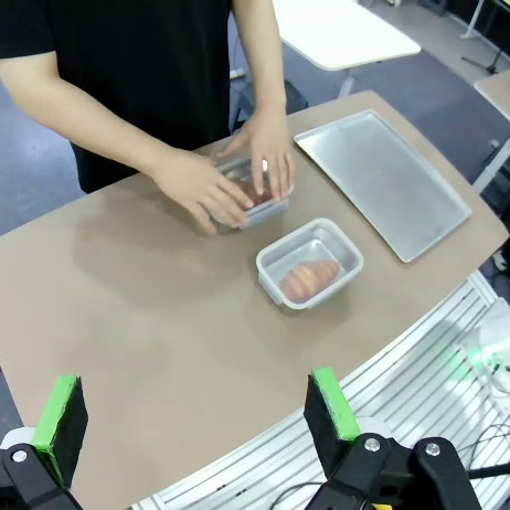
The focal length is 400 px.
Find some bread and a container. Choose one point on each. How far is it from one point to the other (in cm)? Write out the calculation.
Bread: pixel (310, 276), depth ~ 71.4 cm
Container: pixel (320, 240), depth ~ 78.6 cm
Offset across the image ~ 8.5 cm
Depth offset = 78.6 - 71.4 = 7.2 cm
Straight-line distance = sqrt(offset across the image**2 + depth offset**2) = sqrt(8.5**2 + 7.2**2) = 11.1 cm
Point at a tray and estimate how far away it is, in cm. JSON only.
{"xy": [393, 187], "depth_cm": 87.9}
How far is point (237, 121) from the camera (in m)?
1.920
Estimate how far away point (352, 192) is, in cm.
86.6
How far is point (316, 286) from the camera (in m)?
0.710
